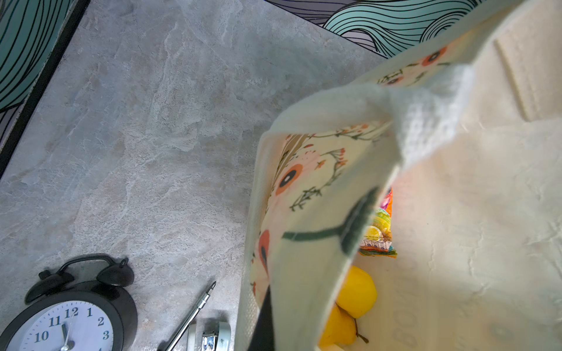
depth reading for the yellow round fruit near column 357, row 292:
25.9cm
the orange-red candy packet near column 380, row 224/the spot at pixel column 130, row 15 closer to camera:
the orange-red candy packet near column 380, row 224
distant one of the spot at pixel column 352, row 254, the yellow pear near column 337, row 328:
the yellow pear near column 337, row 328
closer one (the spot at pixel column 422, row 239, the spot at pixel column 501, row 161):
the spot at pixel column 501, row 161
